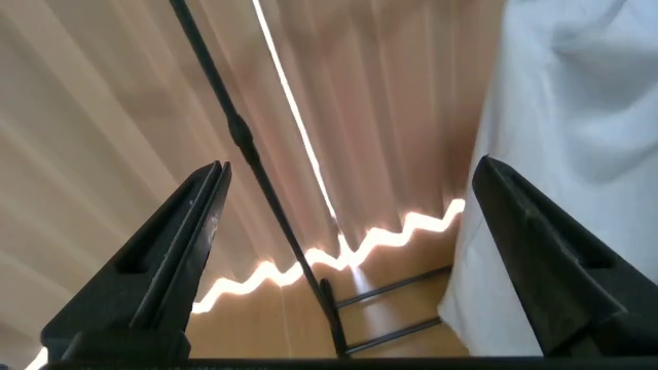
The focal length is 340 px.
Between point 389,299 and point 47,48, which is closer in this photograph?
point 47,48

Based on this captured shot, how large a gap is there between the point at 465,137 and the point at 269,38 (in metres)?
0.67

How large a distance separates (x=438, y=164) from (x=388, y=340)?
1.901 ft

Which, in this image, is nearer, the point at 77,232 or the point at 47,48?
the point at 47,48

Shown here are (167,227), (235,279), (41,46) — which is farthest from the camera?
(235,279)

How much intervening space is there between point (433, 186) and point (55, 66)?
1.09m

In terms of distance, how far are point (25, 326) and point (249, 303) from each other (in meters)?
0.82

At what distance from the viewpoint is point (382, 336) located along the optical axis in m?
1.04

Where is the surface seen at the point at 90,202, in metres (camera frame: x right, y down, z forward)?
(-0.651, 0.051, 0.946)

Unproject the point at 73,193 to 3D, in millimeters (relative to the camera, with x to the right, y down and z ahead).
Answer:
(-678, 25, 916)

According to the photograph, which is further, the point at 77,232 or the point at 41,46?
the point at 77,232

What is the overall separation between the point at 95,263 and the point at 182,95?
68.3cm

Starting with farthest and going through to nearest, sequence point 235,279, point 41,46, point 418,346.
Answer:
point 235,279, point 418,346, point 41,46

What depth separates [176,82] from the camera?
795 mm

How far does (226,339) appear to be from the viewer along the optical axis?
1.18 metres

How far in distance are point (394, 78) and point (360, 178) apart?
333 mm

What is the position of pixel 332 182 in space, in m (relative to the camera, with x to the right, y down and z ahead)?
(0.029, -0.008, 1.053)

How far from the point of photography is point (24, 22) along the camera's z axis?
0.67m

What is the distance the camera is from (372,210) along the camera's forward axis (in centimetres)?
119.0

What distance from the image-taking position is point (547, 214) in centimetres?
10.2

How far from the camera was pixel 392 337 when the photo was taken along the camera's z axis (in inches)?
40.48

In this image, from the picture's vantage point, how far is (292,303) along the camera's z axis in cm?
121.6

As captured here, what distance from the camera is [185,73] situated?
0.78 m
